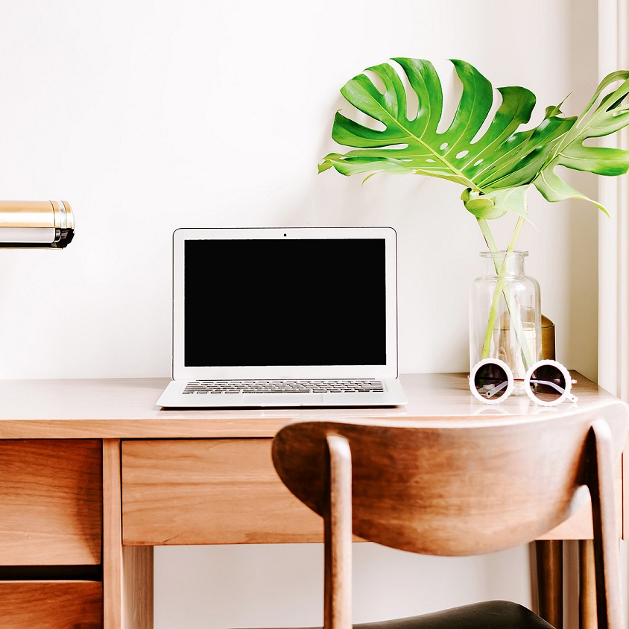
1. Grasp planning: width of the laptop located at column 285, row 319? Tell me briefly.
Just about 0.32 m.
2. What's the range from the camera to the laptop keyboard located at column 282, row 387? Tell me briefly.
I'd say 1.40 m.
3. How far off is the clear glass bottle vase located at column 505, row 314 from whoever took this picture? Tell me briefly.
It's about 1.43 m away.
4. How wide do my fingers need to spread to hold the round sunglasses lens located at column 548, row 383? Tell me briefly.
I'd put it at 0.05 m.
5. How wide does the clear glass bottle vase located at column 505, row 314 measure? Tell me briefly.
About 0.10 m across.
